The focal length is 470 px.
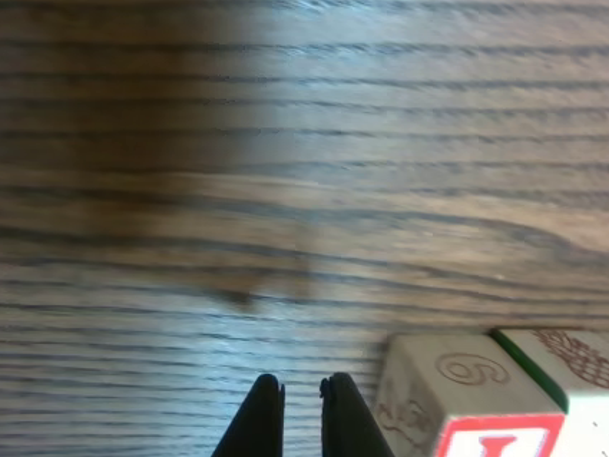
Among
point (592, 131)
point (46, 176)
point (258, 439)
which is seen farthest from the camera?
point (592, 131)

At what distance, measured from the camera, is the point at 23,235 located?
0.094 metres

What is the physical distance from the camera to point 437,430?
0.318 ft

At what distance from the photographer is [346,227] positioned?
0.352ft

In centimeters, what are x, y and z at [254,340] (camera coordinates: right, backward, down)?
(-1.2, -11.3, 2.7)

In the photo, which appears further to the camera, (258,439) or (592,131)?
(592,131)

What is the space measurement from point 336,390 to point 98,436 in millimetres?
69

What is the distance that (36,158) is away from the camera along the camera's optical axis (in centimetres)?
8.9

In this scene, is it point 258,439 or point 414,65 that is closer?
point 258,439

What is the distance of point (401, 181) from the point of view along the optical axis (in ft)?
0.347

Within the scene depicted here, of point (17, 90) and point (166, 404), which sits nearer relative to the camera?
point (17, 90)

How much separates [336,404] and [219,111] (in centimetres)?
5.9

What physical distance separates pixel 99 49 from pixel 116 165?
2.2 cm

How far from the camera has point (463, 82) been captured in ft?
0.330

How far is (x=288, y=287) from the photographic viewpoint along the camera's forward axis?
0.361ft

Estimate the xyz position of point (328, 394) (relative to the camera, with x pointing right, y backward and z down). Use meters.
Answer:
(0.004, -0.083, 0.030)

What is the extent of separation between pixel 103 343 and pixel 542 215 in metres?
0.110

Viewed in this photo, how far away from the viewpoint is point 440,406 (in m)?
0.098

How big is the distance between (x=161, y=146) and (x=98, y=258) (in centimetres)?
2.8

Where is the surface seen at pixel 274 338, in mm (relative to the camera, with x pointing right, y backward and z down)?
(-7, -114, 27)

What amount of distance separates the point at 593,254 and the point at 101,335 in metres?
0.127

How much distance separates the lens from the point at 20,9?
0.080m

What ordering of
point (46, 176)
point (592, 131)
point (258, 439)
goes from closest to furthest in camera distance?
point (258, 439) → point (46, 176) → point (592, 131)
